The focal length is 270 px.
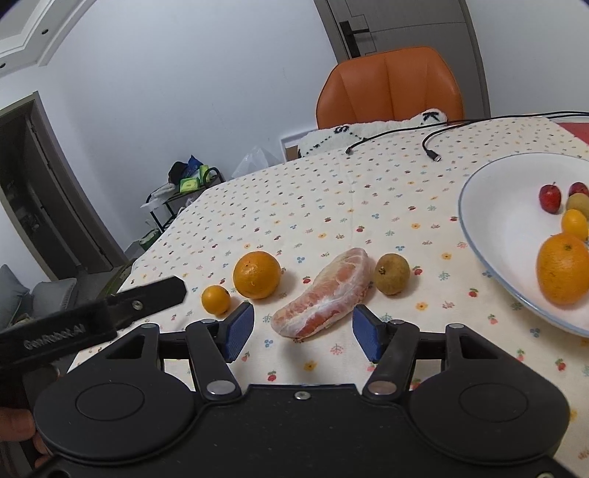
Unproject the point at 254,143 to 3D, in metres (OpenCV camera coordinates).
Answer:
(-0.318, -0.651, 1.710)

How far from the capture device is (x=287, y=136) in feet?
5.41

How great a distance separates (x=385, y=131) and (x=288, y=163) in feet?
1.24

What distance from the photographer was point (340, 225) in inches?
10.57

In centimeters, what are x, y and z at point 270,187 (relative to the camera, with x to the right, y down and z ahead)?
(-5.0, -8.6, 42.1)

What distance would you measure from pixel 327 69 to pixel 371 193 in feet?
4.67

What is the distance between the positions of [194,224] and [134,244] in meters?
2.58

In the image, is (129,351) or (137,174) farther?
(137,174)

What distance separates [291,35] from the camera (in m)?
1.25

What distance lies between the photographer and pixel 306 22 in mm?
1192

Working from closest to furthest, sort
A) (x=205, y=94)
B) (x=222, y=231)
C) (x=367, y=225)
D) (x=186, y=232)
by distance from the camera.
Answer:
(x=367, y=225) < (x=222, y=231) < (x=186, y=232) < (x=205, y=94)

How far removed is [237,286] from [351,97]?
794mm

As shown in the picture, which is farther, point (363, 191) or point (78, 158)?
point (78, 158)

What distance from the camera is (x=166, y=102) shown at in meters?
1.57

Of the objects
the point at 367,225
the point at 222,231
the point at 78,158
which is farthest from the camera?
the point at 78,158

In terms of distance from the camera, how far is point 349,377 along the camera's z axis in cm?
14.3

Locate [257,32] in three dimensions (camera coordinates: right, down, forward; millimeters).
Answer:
(-266, -1235, 1257)

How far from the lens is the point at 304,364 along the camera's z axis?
160mm

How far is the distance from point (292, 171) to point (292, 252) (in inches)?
8.99

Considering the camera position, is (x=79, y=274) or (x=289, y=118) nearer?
(x=289, y=118)

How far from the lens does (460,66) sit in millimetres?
1169

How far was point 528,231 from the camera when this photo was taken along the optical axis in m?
0.16

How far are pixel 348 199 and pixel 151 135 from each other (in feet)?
6.60
